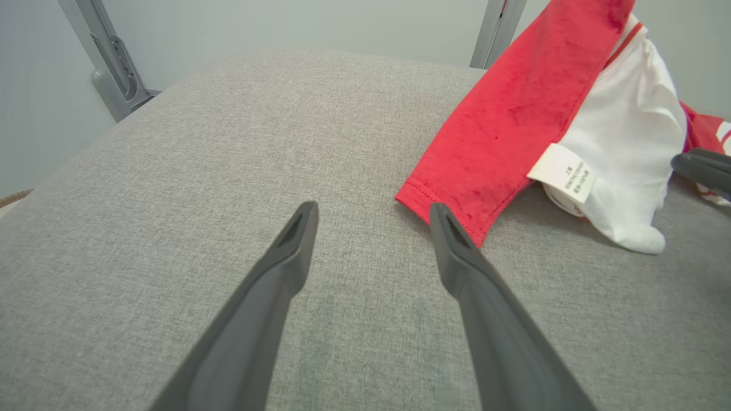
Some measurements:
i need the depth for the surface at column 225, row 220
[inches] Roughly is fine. 7
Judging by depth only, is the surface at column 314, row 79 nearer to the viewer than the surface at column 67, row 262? nope
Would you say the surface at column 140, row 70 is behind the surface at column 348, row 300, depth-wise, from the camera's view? yep
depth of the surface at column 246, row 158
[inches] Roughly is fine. 8
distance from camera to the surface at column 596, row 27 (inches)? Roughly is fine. 7
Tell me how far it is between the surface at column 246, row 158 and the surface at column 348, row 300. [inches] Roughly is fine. 5
